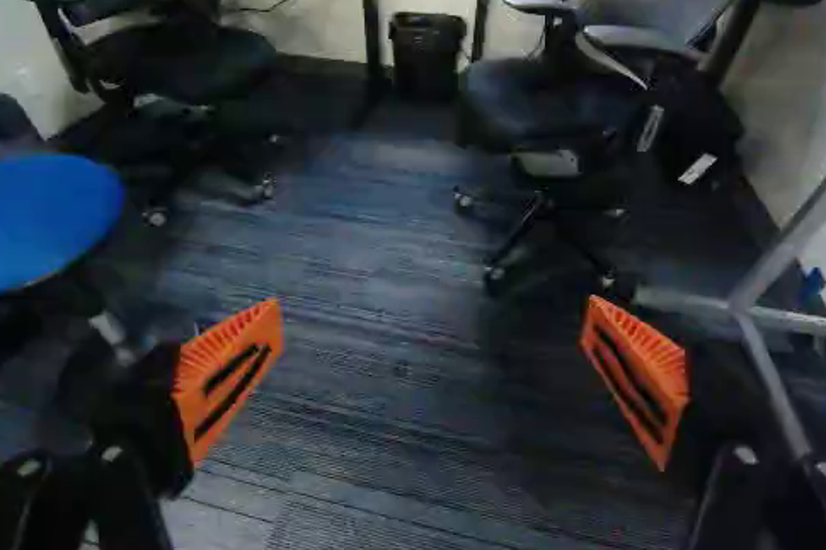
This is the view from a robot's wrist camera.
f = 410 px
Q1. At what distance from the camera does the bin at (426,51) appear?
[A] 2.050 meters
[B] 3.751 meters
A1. [A]

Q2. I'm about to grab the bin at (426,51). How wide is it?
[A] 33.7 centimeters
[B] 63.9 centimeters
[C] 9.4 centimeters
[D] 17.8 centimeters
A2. [A]

